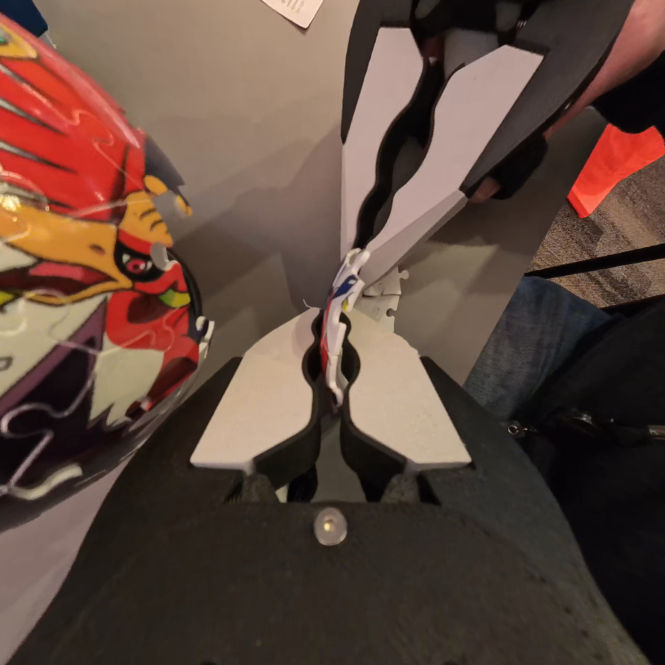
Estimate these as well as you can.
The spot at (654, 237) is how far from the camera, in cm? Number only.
128.6
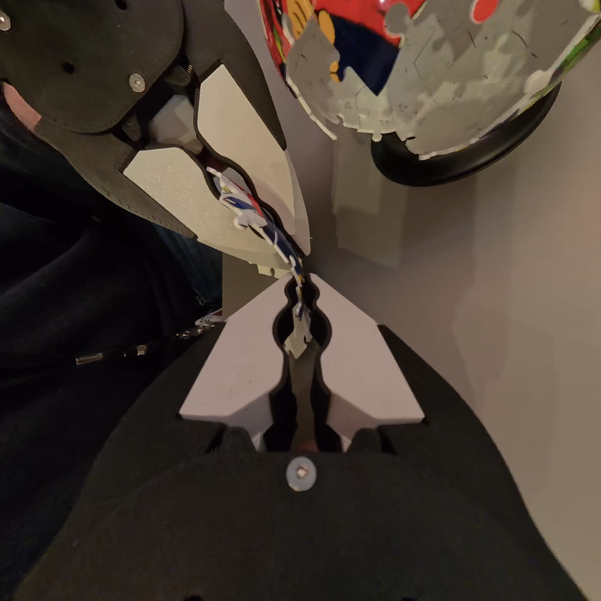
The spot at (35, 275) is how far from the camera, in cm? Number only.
19.0
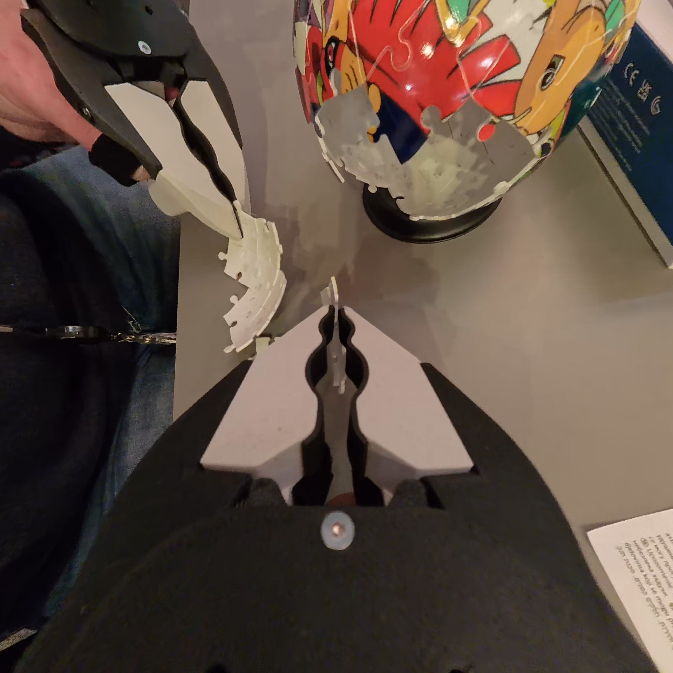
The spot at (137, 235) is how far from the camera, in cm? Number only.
30.7
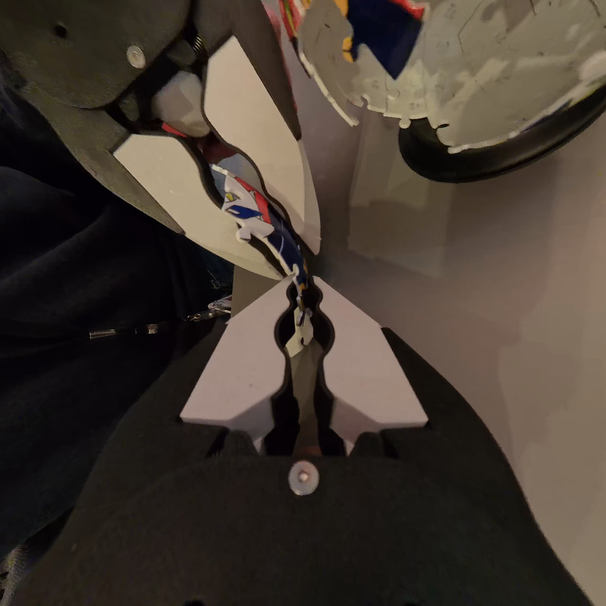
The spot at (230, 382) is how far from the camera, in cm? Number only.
7.3
